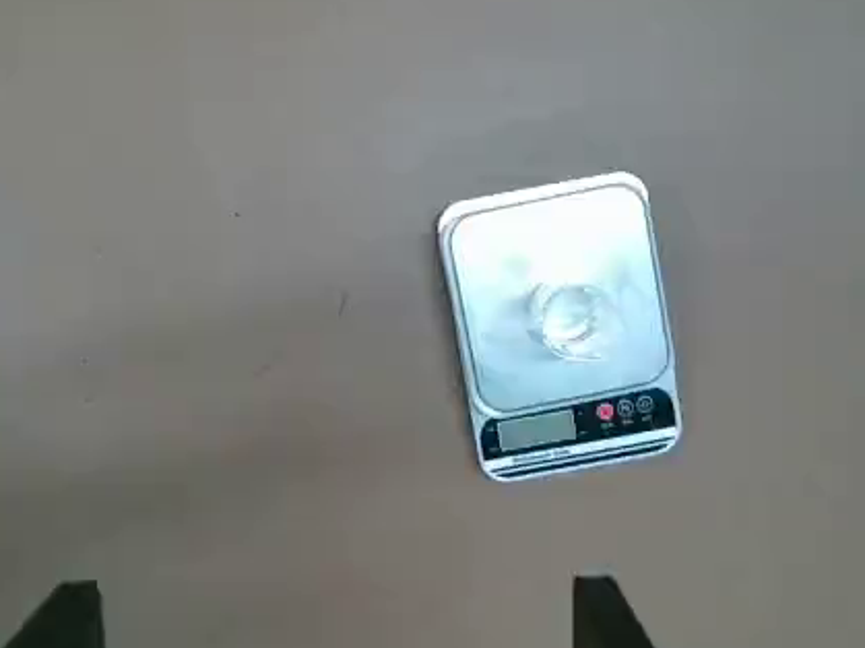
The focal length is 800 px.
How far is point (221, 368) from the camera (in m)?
0.584
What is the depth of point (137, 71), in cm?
56.1
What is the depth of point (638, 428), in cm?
57.4
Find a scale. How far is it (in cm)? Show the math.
Position in the image: (554, 277)
Endpoints: (538, 188), (585, 467)
Size in the image = sqrt((585 - 538)^2 + (467 - 188)^2) = 283 px
Actual size ≈ 20.5 cm
Depth = focal length * actual size / size in the image = 800 * 20.5 / 283 = 58.0 cm
